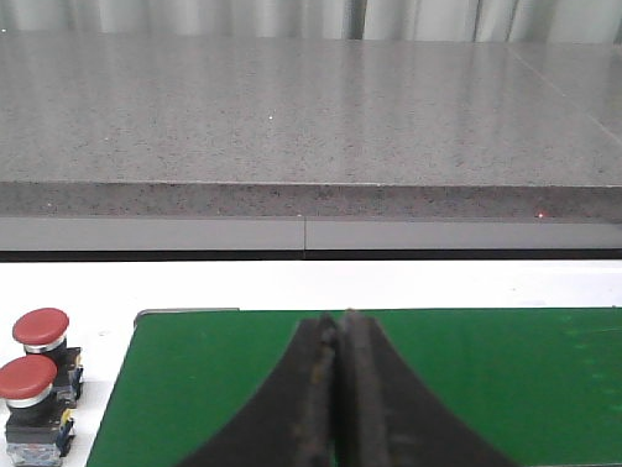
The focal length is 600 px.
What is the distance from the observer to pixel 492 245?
0.67m

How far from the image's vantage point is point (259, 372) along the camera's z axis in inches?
16.52

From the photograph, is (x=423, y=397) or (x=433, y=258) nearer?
(x=423, y=397)

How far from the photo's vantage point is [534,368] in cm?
42.0

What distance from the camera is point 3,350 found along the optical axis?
54.0cm

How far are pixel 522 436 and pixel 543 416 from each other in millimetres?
24

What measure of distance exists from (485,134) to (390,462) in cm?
71.8

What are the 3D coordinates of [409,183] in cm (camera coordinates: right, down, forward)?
(10.1, -5.1, 61.2)

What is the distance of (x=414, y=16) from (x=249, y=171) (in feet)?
2.16

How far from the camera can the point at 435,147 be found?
69.5 centimetres

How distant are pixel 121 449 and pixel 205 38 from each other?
900 mm

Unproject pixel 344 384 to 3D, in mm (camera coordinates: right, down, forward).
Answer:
(5, 24, 97)

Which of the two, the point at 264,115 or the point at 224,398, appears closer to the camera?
the point at 224,398

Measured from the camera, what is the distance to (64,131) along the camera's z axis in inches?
28.13

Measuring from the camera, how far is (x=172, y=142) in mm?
692

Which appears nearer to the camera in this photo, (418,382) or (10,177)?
(418,382)

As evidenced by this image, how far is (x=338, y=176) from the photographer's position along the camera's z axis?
62.7 centimetres
